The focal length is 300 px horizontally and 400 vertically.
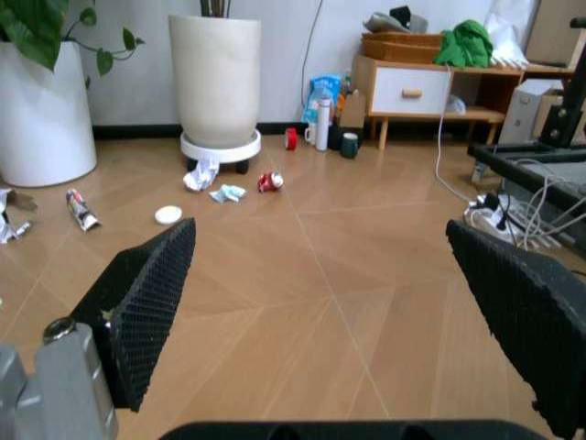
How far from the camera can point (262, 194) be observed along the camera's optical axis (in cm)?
127.3

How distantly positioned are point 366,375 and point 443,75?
5.037 feet

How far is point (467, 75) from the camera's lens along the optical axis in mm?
2008

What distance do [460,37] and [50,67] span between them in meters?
2.078

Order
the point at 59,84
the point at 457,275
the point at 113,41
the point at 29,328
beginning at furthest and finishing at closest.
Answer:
1. the point at 113,41
2. the point at 59,84
3. the point at 457,275
4. the point at 29,328

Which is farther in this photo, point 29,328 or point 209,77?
point 209,77

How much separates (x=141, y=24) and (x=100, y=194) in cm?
77.7

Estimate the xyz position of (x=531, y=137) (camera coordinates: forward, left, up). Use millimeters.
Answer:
(1687, -1433, 372)

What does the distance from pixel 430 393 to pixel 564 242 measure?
0.883 meters

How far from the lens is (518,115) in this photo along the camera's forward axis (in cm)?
174.5

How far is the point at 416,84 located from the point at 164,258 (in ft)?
6.077

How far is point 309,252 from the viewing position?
3.224 ft

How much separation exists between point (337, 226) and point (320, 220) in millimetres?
70

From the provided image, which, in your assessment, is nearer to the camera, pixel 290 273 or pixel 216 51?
pixel 290 273

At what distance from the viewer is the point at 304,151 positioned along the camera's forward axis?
1687mm

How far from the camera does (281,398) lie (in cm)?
60.1

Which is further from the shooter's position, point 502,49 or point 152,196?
point 502,49

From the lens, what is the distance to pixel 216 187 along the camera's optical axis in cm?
129.3

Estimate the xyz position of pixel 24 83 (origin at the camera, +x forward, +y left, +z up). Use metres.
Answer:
(1.069, 0.973, 0.381)

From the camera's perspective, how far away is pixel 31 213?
3.304 feet

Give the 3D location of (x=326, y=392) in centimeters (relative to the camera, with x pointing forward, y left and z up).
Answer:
(61.6, -8.1, -27.1)

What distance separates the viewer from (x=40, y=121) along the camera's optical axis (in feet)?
3.705

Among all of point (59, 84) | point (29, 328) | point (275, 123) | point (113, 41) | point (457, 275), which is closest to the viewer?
point (29, 328)
